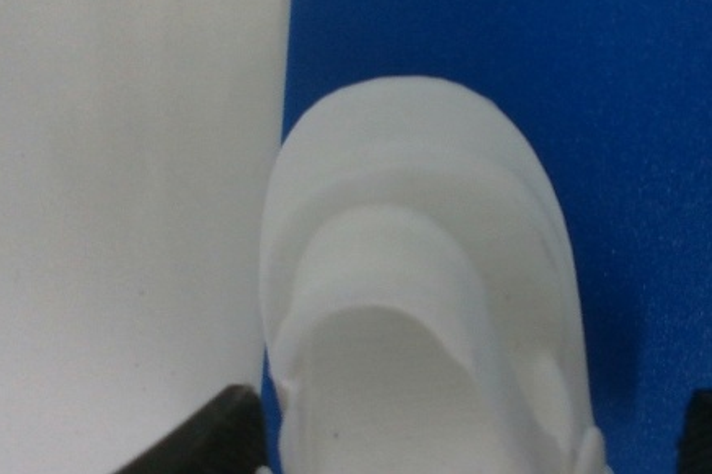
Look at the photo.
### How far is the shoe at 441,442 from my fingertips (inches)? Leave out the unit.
0.3

